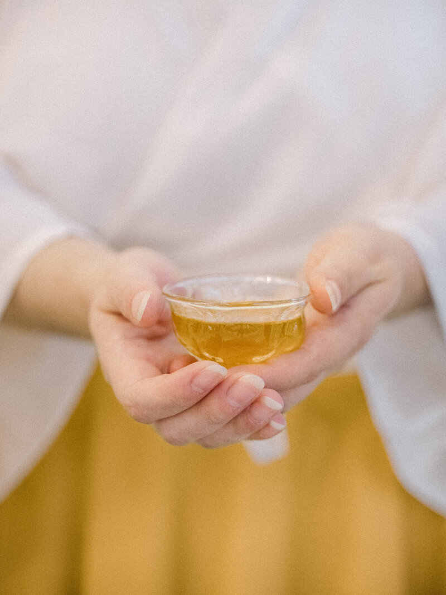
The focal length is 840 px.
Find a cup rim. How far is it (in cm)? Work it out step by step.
Location: (239, 303)
Endpoints: (161, 291), (309, 292)
Apparent span = √((309 − 161)² + (292 − 291)²) = 148 px
Real span ≈ 7.0 cm
Depth = focal length × real span ÷ apparent span = 840 × 7.0 ÷ 148 = 39.7 cm
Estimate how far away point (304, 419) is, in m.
0.518
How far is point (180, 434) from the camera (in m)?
0.380
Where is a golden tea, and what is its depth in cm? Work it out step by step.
Location: (238, 338)
Endpoints: (178, 337), (303, 339)
Apparent span = √((303 − 178)² + (339 − 337)²) = 125 px
Real span ≈ 6.0 cm
Depth = focal length × real span ÷ apparent span = 840 × 6.0 ÷ 125 = 40.3 cm
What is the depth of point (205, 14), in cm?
50.8
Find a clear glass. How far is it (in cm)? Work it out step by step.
Location: (238, 317)
Endpoints: (172, 315), (304, 319)
Apparent span = √((304 − 172)² + (319 − 315)²) = 132 px
Real span ≈ 6.3 cm
Depth = focal length × real span ÷ apparent span = 840 × 6.3 ÷ 132 = 40.1 cm
